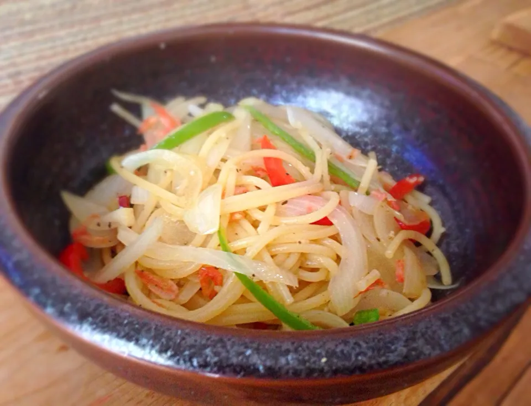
Query: Estimate the distance between the camera and the spaghetti located at (254, 222). [cm] Round it.
Result: around 25 centimetres
Query: Could you tell me how long the spaghetti located at (254, 222) is in the real world (cm)? Round it.
Result: around 13 centimetres
Query: What distance is the red bell pepper strip located at (281, 174) from the camera at (cm)? Round it.
Result: around 26 centimetres
